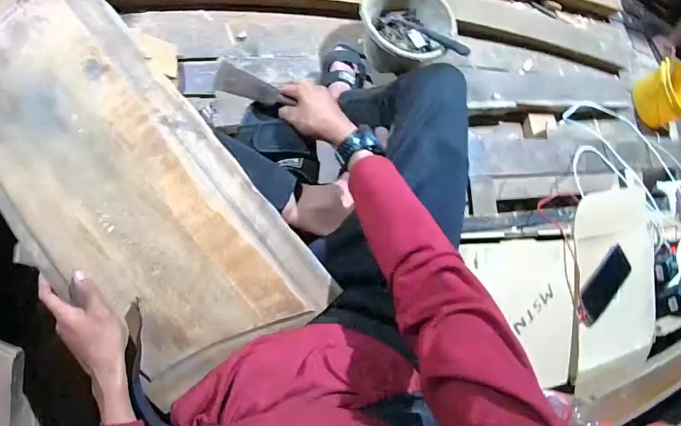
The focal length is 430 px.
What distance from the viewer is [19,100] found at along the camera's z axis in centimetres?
40.7

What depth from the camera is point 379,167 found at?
0.523 m

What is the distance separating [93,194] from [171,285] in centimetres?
14.4

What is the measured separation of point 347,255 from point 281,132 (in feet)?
0.686

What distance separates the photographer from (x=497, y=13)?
4.795ft

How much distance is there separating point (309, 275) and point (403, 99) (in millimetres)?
317

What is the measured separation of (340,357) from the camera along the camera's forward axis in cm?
48.1

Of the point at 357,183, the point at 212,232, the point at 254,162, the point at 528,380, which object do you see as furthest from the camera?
the point at 254,162

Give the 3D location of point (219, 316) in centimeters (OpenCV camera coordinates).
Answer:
(-14.0, 12.4, 48.1)

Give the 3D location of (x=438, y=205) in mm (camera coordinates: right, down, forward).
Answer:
(135, -9, 578)

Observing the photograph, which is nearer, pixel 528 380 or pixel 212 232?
pixel 528 380

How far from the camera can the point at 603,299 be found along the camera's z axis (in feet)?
2.332

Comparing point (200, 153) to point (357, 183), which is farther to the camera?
point (357, 183)

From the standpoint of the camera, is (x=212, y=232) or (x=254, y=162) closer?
(x=212, y=232)

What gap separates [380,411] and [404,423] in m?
0.033

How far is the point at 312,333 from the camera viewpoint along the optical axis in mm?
496

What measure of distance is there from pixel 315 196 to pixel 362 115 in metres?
0.235

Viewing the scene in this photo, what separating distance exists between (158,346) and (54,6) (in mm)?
475

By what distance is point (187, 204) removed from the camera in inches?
18.63

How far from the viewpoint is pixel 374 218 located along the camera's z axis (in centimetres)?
50.4

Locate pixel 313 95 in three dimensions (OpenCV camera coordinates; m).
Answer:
(-0.035, -0.166, 0.586)

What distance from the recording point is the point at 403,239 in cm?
47.0

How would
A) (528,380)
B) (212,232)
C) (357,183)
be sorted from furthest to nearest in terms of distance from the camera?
(357,183)
(212,232)
(528,380)
